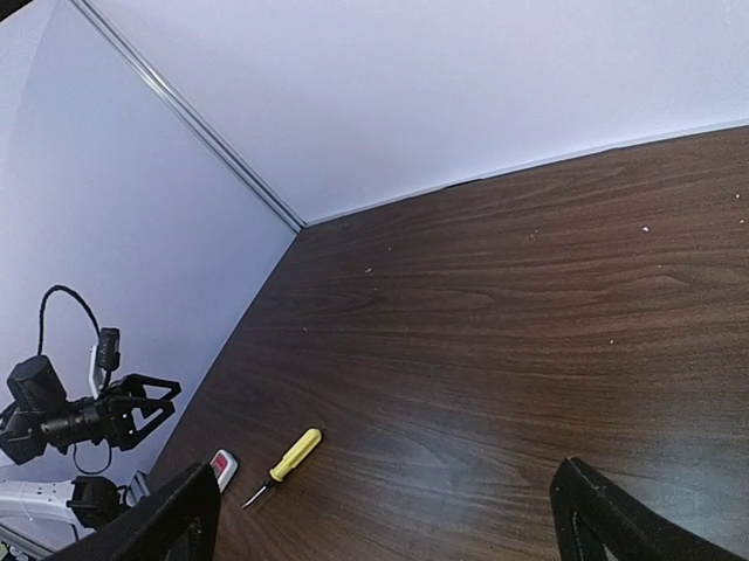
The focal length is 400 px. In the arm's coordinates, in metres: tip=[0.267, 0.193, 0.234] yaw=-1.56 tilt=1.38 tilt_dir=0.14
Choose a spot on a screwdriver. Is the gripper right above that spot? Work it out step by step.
Screwdriver: at (310, 438)
Going straight down, the gripper lands: below the image
Gap right in the image ~ -0.254 m
Gap up in the image ~ 0.196 m
Image right, in the arm's axes = (cos(yaw), sin(yaw)) = (cos(-1.56), sin(-1.56)) = (0.011, -1.000)
Image up, in the arm's axes = (-sin(yaw), cos(yaw)) = (1.000, 0.011)
Move = gap right * image right + gap up * image up = -0.254 * (0.011, -1.000) + 0.196 * (1.000, 0.011) = (0.193, 0.256) m
New position = tip + move = (0.267, 0.193) + (0.193, 0.256) = (0.460, 0.449) m
Length of the move = sqrt(0.193**2 + 0.256**2) = 0.321 m
Lined up (within 0.02 m)? 0.321 >= 0.02, so no
